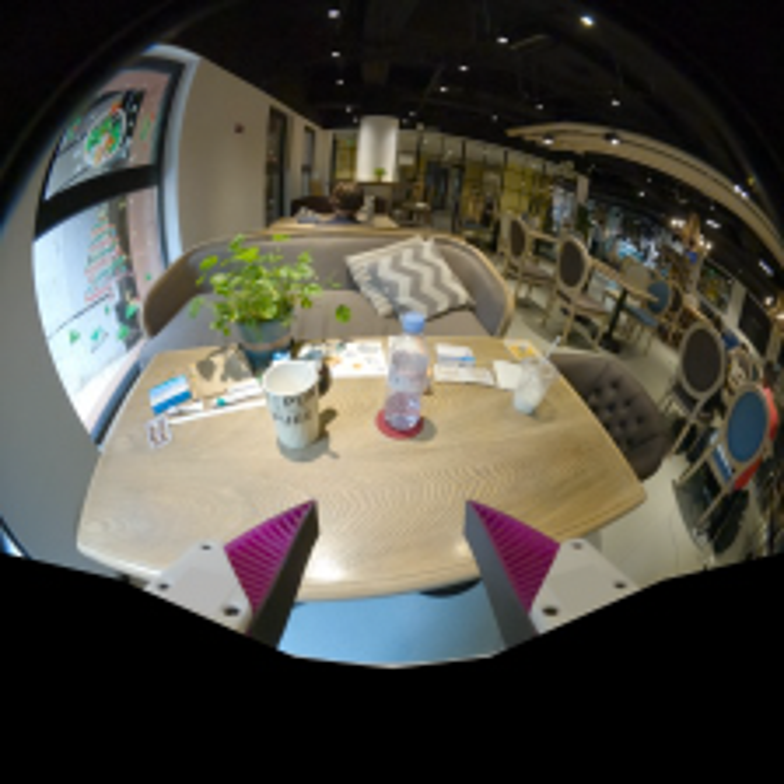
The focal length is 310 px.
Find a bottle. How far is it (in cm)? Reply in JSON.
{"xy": [407, 383], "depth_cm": 49.7}
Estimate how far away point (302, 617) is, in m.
0.81
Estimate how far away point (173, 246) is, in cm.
138.5
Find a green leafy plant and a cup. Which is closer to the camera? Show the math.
Green leafy plant: pixel (257, 288), depth ≈ 57.0 cm
Cup: pixel (288, 386), depth ≈ 47.0 cm
Depths: 47.0 < 57.0
Answer: cup
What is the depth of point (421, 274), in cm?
142.2
